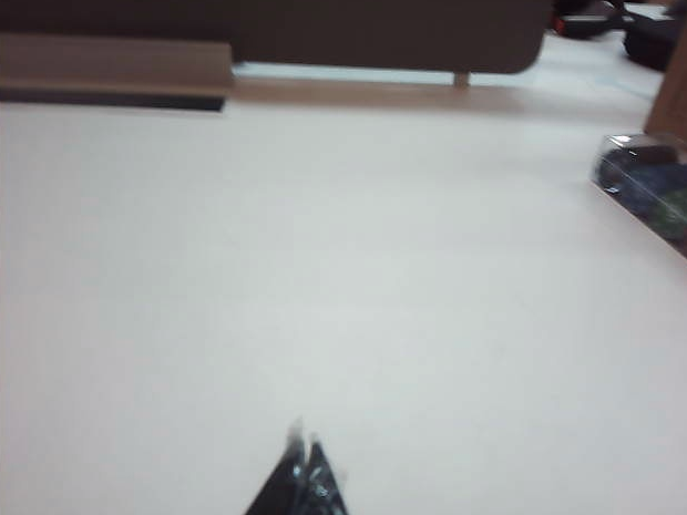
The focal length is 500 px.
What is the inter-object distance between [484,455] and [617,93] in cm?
69.3

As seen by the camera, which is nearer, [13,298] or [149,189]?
[13,298]

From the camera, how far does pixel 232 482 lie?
241 millimetres

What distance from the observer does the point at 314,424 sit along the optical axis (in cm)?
26.8

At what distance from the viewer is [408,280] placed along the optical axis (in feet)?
1.213

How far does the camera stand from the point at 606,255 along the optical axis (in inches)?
15.99

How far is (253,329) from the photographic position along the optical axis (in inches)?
12.71

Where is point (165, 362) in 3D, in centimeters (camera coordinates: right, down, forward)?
(-10.4, 6.2, 29.9)

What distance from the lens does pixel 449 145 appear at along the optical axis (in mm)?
571

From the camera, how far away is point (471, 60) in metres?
0.703

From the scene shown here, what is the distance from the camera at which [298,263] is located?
382 millimetres

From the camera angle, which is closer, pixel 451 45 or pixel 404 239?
pixel 404 239

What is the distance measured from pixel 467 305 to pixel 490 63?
1.590 feet

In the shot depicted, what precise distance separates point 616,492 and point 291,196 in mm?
331

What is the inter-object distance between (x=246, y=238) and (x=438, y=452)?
0.225 m

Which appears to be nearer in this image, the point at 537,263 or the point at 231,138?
the point at 537,263

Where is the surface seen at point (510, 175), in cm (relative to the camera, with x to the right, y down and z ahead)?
(17.1, -8.4, 51.5)

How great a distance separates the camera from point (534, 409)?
281 millimetres

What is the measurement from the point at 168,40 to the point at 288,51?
0.513 feet

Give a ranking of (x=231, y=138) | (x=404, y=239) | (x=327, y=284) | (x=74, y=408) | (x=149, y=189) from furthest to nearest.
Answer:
(x=231, y=138)
(x=149, y=189)
(x=404, y=239)
(x=327, y=284)
(x=74, y=408)

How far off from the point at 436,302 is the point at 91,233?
0.893 feet

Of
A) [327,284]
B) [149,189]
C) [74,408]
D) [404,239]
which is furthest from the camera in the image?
[149,189]

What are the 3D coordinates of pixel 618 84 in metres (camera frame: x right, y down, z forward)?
(0.433, -0.272, 0.788)
